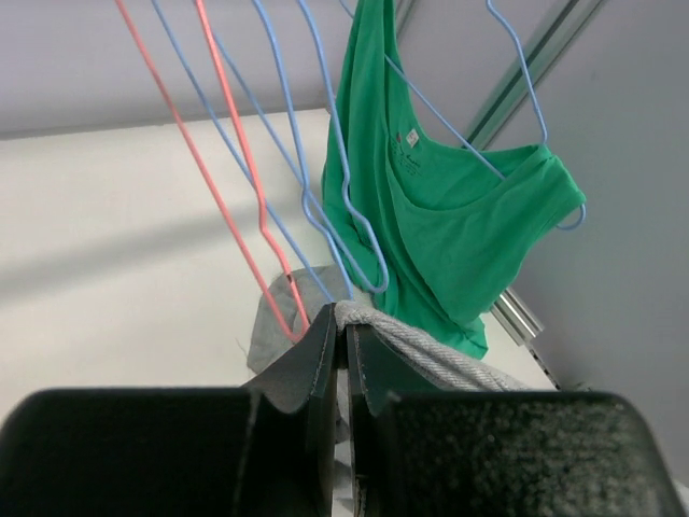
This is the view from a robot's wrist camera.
Operator: How far away from the viewer does the point at <114, 87> sit?
A. 2671 mm
B. 1308 mm
C. 5453 mm
D. 641 mm
Robot: D
Operator: Need depth of the point at <533, 21> from the camera.
A. 552 mm
B. 354 mm
Robot: A
Operator: Please report the distance between the lens and the point at <60, 141>.
A. 623 mm
B. 1004 mm
Robot: A
Operator: How long would a straight line from the point at <356, 290> to the point at <125, 428> be?
A. 1011 mm
B. 635 mm
C. 398 mm
Robot: B
Operator: Of the point at <356, 290> and the point at <125, 428>, which sits deeper in the scene?
A. the point at <125, 428>
B. the point at <356, 290>
Robot: B
Operator: What's the z-distance of the point at <613, 211> from the camera?
A. 222 mm
B. 594 mm
C. 363 mm
D. 972 mm
Robot: B
Operator: Say the depth of the point at <16, 172>.
A. 884 mm
B. 573 mm
C. 2106 mm
D. 1365 mm
Robot: B
